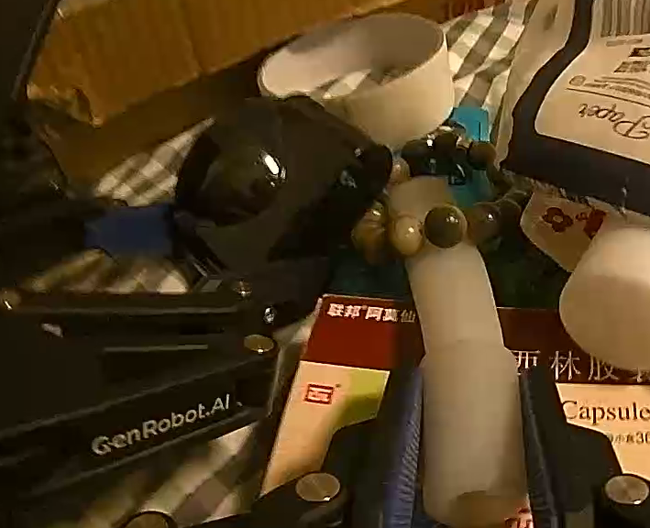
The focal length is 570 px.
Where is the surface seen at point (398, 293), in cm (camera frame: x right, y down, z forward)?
(2.3, 0.9, 17.5)

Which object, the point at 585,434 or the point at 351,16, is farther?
the point at 351,16

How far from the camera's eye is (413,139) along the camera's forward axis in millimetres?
221

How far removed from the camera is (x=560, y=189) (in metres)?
0.128

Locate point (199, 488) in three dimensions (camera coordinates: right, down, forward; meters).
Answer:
(-0.040, 0.066, 0.157)

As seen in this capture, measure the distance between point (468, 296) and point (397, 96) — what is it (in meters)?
0.101

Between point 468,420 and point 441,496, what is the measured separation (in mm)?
16

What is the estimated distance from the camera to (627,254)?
0.371 feet

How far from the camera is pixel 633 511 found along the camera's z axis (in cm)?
6.4

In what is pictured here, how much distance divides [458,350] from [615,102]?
7.1cm

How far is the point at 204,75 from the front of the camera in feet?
0.789

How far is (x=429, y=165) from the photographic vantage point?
0.210 metres

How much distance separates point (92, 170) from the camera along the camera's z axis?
0.260m

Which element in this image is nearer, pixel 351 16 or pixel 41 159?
pixel 351 16

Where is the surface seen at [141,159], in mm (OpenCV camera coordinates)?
(-92, -49, 267)

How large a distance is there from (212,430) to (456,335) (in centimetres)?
5.9

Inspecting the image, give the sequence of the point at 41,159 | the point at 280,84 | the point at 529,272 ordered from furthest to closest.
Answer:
the point at 41,159 > the point at 280,84 > the point at 529,272

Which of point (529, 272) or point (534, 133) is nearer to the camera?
point (534, 133)

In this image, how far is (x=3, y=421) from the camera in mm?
83

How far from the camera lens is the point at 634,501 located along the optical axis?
0.217ft

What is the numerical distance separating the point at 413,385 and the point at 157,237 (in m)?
0.120

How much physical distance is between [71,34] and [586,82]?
187 mm

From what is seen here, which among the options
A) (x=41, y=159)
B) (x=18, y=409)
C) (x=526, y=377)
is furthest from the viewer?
(x=41, y=159)
